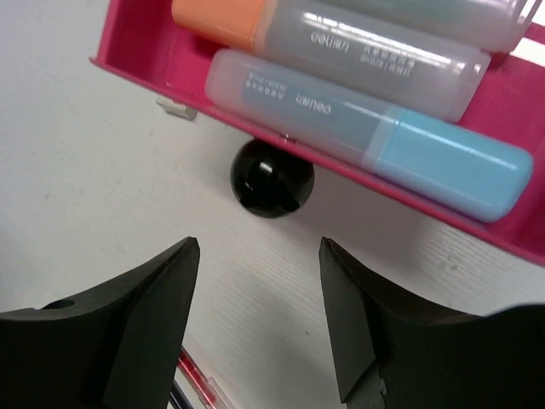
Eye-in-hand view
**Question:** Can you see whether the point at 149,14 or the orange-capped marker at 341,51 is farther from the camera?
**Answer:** point at 149,14

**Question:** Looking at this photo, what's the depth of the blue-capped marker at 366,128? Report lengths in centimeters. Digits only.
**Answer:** 10.4

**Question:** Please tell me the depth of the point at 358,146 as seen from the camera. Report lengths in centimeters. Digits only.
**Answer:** 10.5

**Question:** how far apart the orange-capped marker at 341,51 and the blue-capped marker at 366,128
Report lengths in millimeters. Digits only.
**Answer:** 27

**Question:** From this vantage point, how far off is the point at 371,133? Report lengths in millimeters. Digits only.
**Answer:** 104

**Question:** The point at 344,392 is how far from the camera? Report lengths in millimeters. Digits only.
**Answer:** 101

